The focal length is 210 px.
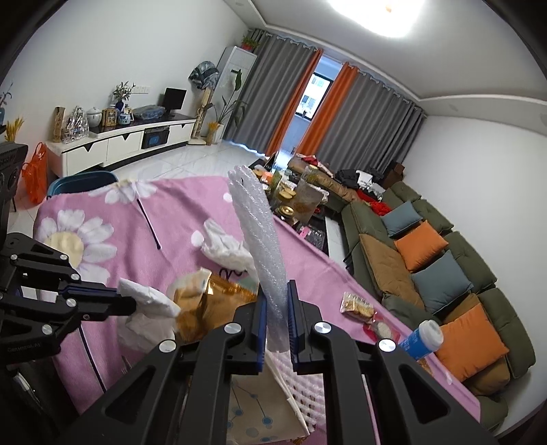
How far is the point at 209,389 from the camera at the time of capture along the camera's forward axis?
0.048m

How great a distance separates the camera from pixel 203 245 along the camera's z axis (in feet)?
0.946

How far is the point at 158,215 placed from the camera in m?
0.305

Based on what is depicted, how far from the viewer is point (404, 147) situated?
3.033 meters

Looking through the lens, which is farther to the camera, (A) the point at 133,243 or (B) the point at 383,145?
(B) the point at 383,145

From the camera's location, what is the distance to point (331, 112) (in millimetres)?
3045

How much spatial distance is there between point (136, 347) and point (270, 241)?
159mm

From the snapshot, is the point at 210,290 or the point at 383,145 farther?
the point at 383,145

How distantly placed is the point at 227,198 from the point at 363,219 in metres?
1.720

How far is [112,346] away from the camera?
0.436ft

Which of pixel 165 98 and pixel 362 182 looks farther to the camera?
pixel 362 182

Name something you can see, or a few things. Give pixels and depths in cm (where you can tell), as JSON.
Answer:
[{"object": "green sofa", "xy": [506, 323]}, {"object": "white cap", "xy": [432, 335], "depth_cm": 25.0}, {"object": "foam sheet", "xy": [263, 246], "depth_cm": 11.5}, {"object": "biscuit packet", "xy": [357, 305], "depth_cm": 33.4}]

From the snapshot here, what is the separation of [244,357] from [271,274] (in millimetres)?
51

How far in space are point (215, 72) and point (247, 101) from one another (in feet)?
3.036

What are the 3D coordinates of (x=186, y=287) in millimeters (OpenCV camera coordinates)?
(-84, 48, 184)

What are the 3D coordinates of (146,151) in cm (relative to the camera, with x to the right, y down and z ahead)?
(-139.9, -93.7, 182.9)

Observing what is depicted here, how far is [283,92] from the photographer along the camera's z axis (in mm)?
2990

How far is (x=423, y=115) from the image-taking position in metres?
2.641
